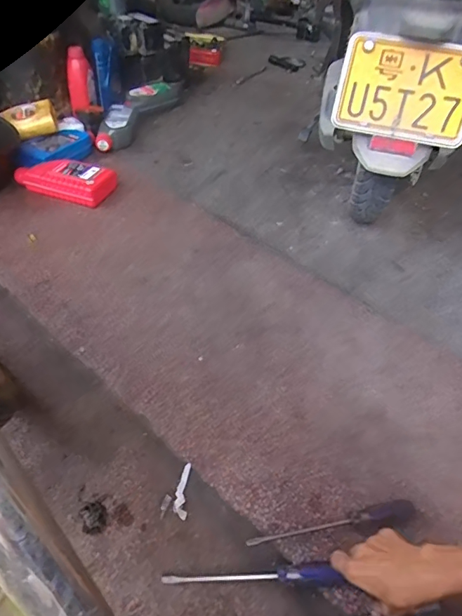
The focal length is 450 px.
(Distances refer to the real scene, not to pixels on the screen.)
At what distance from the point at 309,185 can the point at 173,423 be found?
818mm

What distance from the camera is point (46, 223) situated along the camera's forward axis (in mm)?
1035

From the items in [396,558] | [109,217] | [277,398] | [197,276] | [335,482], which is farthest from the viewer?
[109,217]

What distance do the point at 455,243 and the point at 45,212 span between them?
39.78 inches

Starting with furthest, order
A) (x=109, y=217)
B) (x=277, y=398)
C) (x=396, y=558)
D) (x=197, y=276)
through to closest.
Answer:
(x=109, y=217), (x=197, y=276), (x=277, y=398), (x=396, y=558)

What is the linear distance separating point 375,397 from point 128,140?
98.7cm

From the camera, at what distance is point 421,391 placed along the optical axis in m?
0.805

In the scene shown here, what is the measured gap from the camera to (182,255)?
1.006 metres

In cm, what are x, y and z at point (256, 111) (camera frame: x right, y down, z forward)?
(8.8, -67.7, 155.8)

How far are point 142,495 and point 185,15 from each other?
2.327 metres

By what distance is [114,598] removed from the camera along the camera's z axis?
1.851 ft

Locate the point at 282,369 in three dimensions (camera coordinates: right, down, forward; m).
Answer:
(0.092, 0.109, 0.805)

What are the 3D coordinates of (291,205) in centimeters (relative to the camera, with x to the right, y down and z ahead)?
(15.9, -27.2, 119.7)

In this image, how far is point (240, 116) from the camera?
4.995ft

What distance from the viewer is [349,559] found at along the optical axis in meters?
0.523

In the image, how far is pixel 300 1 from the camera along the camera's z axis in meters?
2.229

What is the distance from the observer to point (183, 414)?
72.3 cm

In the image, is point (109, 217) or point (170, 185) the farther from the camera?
point (170, 185)

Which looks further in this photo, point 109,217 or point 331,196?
point 331,196

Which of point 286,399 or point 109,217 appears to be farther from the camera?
point 109,217

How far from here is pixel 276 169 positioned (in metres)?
1.275

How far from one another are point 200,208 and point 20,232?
422mm

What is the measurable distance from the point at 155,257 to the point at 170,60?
85.9 centimetres
